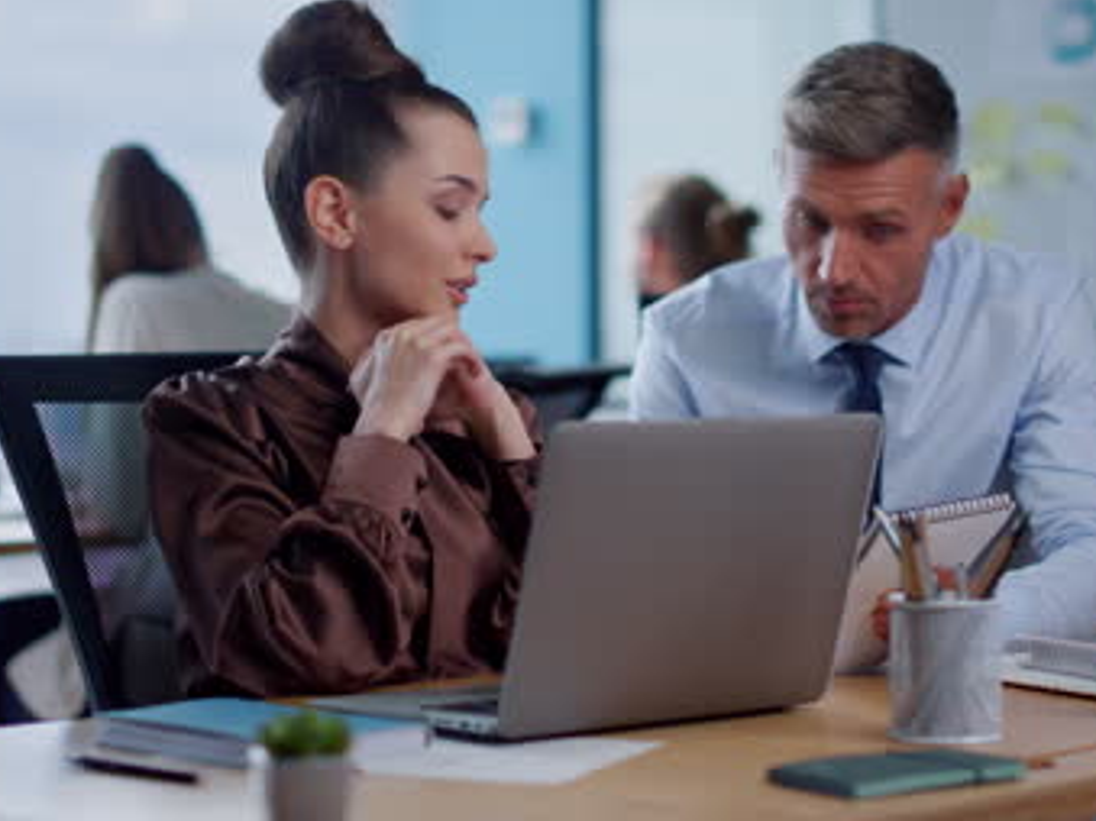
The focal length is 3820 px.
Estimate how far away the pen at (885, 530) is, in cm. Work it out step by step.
Opposite edges: (886, 511), (893, 553)
Real span across the line of sight ~ 3.1 cm
Span in the image = sqrt((893 - 886)**2 + (553 - 511)**2) = 43 px
Distance from the camera = focal length * real span / span in the image = 3820 * 3.1 / 43 = 275.4 cm
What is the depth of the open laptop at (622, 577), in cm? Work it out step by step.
Opposite edges: (420, 715), (880, 425)
Real span across the line of sight ~ 36.9 cm
Span in the image = sqrt((880 - 420)**2 + (715 - 425)**2) = 544 px
Distance from the camera = focal length * real span / span in the image = 3820 * 36.9 / 544 = 259.1 cm
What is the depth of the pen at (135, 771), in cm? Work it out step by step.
Opposite edges: (71, 759), (199, 780)
Real span across the line of sight ~ 8.5 cm
Span in the image = sqrt((199 - 71)**2 + (780 - 759)**2) = 130 px
Distance from the camera = focal length * real span / span in the image = 3820 * 8.5 / 130 = 249.8 cm
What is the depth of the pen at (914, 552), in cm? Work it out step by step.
Opposite edges: (909, 514), (920, 601)
Real span across the line of sight ~ 5.9 cm
Span in the image = sqrt((920 - 909)**2 + (601 - 514)**2) = 88 px
Distance from the camera = focal length * real span / span in the image = 3820 * 5.9 / 88 = 256.1 cm
